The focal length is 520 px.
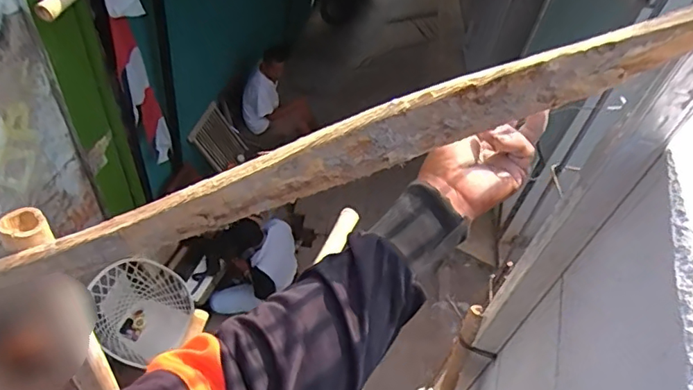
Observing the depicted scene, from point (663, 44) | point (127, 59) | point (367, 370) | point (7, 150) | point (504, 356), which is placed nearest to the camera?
point (663, 44)

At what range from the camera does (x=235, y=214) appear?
480 mm

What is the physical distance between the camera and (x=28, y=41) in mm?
1715

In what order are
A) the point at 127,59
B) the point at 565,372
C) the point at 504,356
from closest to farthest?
the point at 565,372
the point at 504,356
the point at 127,59

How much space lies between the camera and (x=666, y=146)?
40.9 centimetres

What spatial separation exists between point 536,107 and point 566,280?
25.1 cm

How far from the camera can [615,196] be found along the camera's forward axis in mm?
461

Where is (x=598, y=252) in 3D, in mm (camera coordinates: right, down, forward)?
(235, 54, 503)

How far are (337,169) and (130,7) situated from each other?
6.298ft

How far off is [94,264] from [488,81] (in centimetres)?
45.4

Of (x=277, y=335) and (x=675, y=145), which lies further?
(x=675, y=145)

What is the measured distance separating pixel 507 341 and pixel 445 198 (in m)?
0.347

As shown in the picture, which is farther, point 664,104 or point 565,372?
point 565,372

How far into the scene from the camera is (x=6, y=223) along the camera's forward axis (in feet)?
1.969

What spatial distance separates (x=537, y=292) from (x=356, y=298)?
301 millimetres

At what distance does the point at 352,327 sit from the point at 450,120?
0.535 feet

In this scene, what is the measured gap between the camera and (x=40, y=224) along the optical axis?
608 mm

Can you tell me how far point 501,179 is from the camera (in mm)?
452

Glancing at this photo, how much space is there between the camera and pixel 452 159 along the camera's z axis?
1.487 feet

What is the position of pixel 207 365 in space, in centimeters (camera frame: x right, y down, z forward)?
(-9.5, 11.5, 35.0)

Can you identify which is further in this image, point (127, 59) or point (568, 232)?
point (127, 59)

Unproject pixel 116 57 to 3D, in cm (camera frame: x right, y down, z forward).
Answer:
(-94.2, -56.1, 210.2)

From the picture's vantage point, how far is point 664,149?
41.0cm
